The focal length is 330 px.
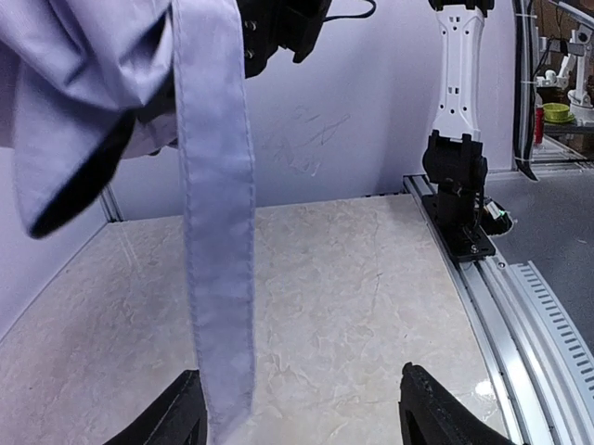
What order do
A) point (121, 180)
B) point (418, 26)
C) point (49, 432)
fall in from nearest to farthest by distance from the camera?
point (49, 432) < point (418, 26) < point (121, 180)

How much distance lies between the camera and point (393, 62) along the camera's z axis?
0.580 m

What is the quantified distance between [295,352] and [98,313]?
1.034ft

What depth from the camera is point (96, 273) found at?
529mm

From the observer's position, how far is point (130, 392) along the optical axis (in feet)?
0.978

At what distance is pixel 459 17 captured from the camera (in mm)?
343

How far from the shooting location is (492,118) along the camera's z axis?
599 millimetres

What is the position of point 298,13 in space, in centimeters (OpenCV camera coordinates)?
(0.0, -10.0, 13.4)

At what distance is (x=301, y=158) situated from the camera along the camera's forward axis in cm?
69.7

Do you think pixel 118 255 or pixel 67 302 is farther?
pixel 118 255

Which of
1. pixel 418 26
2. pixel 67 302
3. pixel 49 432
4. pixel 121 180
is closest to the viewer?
pixel 49 432

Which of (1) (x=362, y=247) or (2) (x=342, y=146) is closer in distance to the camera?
(1) (x=362, y=247)

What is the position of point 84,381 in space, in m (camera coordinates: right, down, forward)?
(-0.261, 0.194, 0.310)

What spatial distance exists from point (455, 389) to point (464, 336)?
70 mm

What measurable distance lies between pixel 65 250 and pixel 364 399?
691 mm

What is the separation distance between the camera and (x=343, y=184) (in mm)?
716

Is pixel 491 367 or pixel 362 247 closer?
pixel 491 367

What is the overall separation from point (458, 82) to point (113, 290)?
605mm

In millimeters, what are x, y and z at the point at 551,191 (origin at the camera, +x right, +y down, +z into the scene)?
(519, -65, 529)

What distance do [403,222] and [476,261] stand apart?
0.500 feet

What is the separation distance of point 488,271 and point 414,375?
0.380 metres

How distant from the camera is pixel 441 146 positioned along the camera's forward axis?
42.2 centimetres

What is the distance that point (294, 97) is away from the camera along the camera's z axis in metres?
0.633
